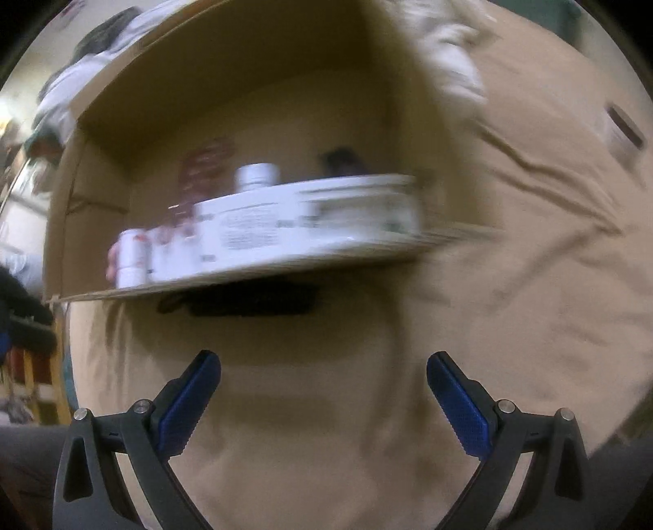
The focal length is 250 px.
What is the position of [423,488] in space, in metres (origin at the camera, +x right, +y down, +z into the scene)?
(0.058, 0.121, 0.102)

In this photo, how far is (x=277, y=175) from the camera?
0.17 meters

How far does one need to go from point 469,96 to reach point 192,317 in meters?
0.26

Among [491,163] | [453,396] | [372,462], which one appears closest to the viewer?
[453,396]

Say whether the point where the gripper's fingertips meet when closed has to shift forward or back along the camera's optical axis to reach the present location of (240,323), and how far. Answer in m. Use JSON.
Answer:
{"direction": "forward", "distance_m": 0.025}

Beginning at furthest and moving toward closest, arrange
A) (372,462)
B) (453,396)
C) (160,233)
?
(160,233) > (372,462) > (453,396)

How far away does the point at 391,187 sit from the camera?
125 millimetres

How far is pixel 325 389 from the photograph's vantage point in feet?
0.44

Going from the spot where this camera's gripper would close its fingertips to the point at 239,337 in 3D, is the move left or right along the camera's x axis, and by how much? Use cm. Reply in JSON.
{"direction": "left", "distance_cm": 5.6}

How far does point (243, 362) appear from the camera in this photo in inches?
5.80

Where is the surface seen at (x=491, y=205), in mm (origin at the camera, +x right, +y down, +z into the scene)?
(112, -52, 137)

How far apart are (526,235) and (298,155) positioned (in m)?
0.17

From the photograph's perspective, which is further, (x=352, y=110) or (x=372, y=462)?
(x=352, y=110)

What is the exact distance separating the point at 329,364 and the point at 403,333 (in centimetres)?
4.4

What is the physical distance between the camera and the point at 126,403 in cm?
16.0

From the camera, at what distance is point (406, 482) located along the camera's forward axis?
10.6cm

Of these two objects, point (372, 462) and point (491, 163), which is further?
point (491, 163)

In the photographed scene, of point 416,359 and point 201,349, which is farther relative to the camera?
point 201,349

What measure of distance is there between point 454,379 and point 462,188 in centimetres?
6.9

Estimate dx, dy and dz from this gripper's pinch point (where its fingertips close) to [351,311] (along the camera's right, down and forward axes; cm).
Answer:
(1.4, -2.0, 1.2)

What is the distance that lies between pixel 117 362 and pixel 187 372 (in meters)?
0.18

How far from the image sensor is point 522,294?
0.12 meters

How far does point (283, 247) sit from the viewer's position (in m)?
0.12

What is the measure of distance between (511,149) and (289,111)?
7.33 inches

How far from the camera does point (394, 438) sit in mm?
116

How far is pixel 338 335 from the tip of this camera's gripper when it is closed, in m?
0.01

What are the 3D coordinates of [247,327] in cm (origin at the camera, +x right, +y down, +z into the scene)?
(-4.9, 2.9, 15.2)
